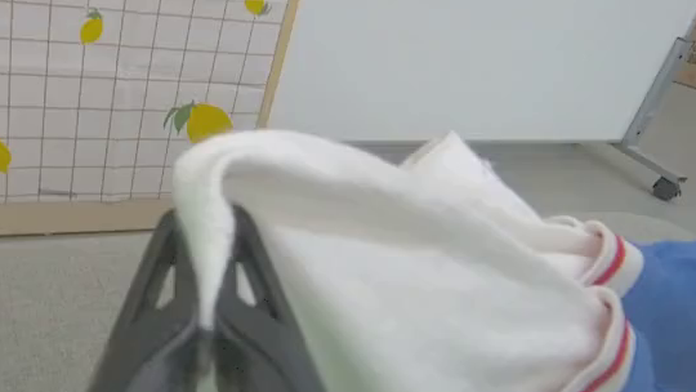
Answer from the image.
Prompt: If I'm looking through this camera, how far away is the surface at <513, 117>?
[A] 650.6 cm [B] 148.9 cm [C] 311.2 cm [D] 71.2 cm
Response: B

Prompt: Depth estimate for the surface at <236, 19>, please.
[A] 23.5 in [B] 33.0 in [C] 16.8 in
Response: B

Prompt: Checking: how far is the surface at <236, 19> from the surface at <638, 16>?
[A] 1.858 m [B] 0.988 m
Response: B

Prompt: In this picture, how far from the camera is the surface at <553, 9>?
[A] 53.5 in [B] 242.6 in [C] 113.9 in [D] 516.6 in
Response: A

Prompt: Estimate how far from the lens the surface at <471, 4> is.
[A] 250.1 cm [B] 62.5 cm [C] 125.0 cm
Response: C

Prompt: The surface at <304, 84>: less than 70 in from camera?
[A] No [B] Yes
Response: B

